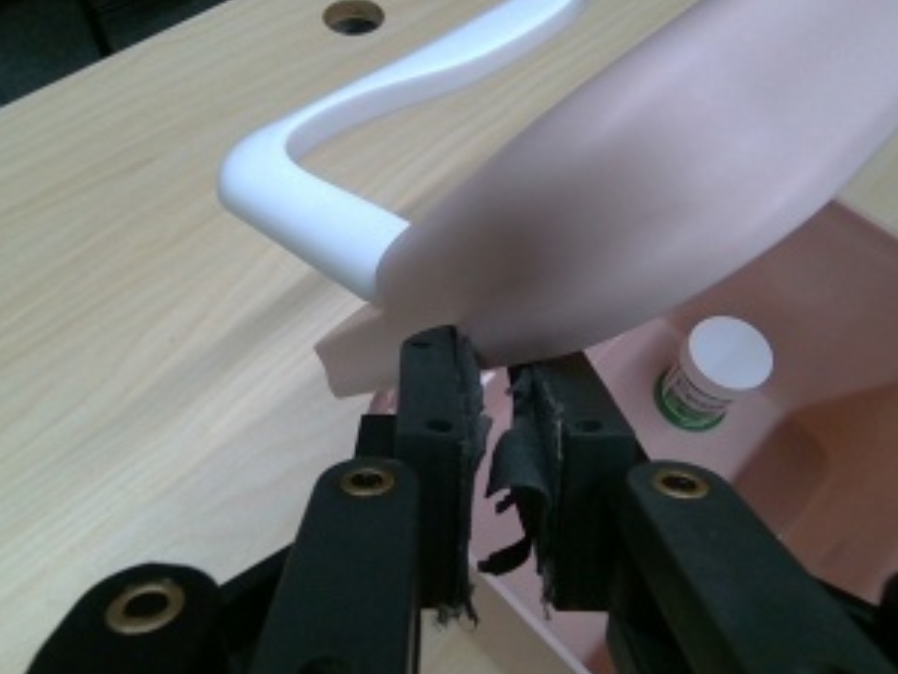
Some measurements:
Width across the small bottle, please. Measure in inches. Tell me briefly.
roughly 1.3 inches

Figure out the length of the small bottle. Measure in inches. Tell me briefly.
That's around 2.5 inches.

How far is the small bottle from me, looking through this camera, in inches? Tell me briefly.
The depth is 12.0 inches.

